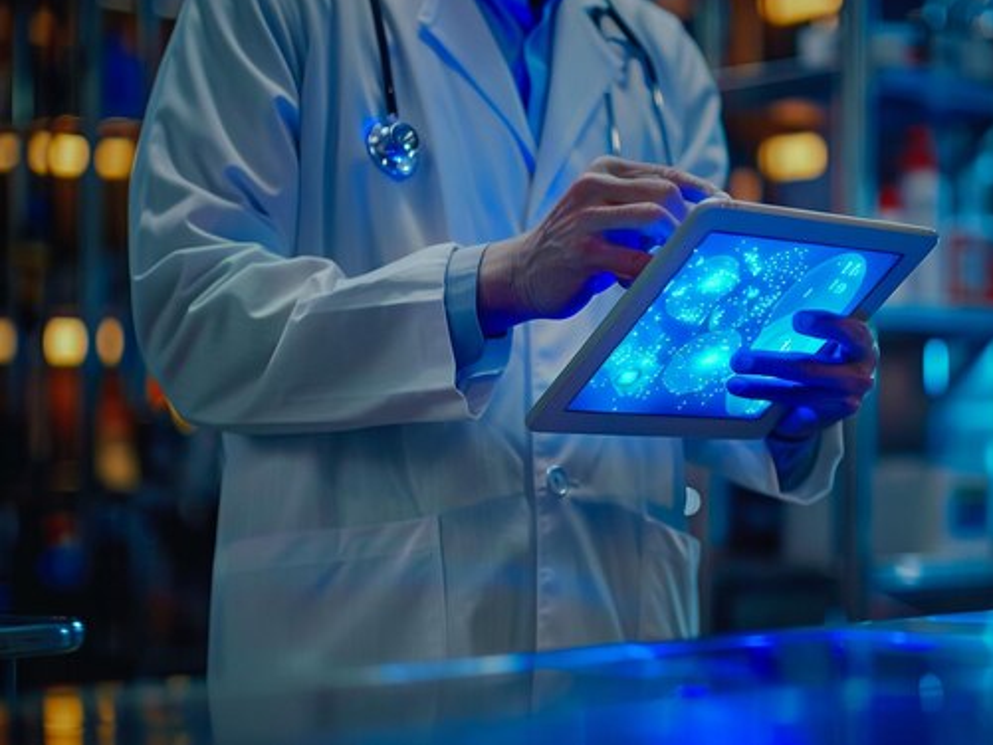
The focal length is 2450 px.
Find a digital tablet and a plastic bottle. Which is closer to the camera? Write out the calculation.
Digital tablet: pixel (724, 316), depth ≈ 165.0 cm
Plastic bottle: pixel (922, 207), depth ≈ 320.6 cm
Comparison: 165.0 < 320.6
Closer to the camera: digital tablet
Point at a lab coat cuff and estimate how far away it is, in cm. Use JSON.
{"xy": [468, 331], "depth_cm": 174.6}
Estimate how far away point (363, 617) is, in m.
1.800
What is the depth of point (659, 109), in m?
2.068
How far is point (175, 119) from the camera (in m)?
1.787
